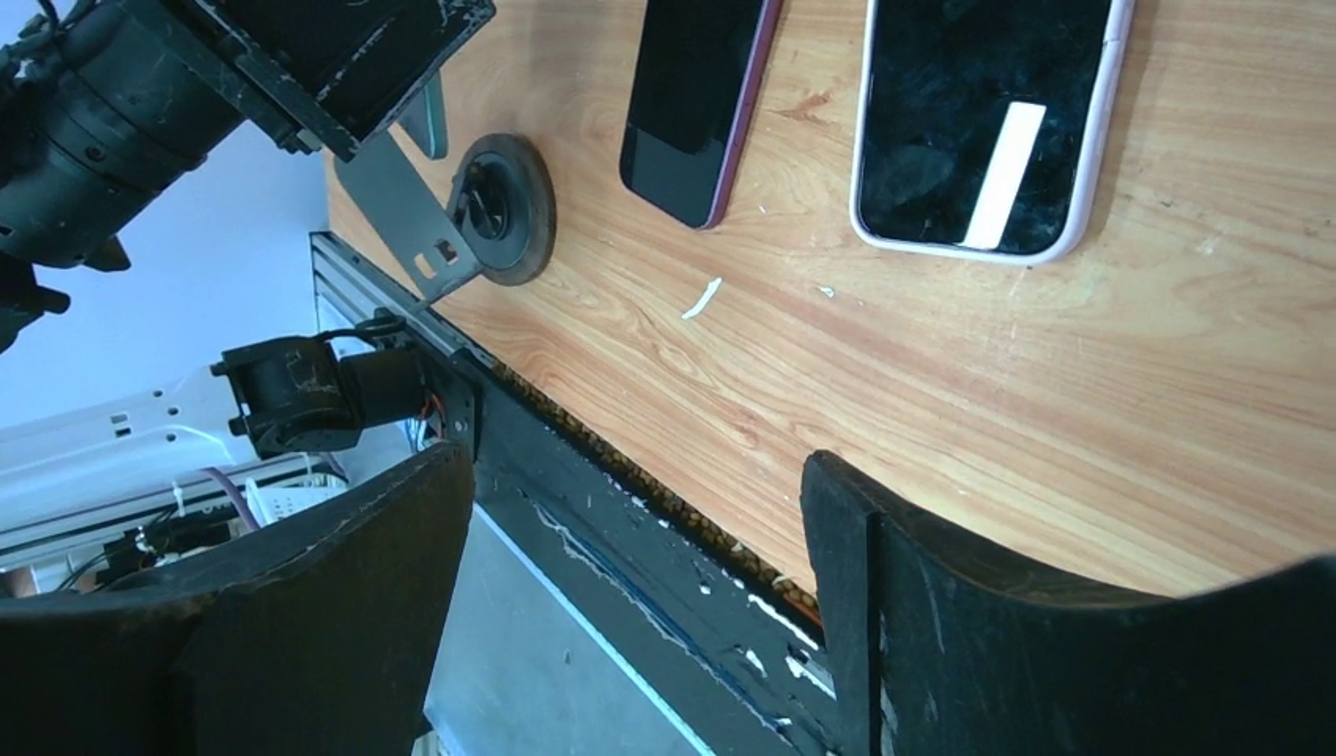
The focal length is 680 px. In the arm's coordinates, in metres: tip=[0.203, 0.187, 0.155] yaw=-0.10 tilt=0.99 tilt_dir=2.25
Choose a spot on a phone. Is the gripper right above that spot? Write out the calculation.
Phone: at (990, 71)
Where the gripper would land: (936, 357)
Error right in the image ≈ 0.016 m
Error up in the image ≈ 0.091 m
Image right, in the arm's axes = (cos(yaw), sin(yaw)) = (cos(-0.10), sin(-0.10)) = (0.995, -0.100)
Image up, in the arm's axes = (-sin(yaw), cos(yaw)) = (0.100, 0.995)
Move = error right × image right + error up × image up = 0.016 × (0.995, -0.100) + 0.091 × (0.100, 0.995) = (0.025, 0.089) m
New position = tip + move = (0.203, 0.187) + (0.025, 0.089) = (0.228, 0.276) m
Distance to move = √(0.025² + 0.089²) = 0.092 m
Lined up (within 0.02 m)? 0.092 ≥ 0.02, so no
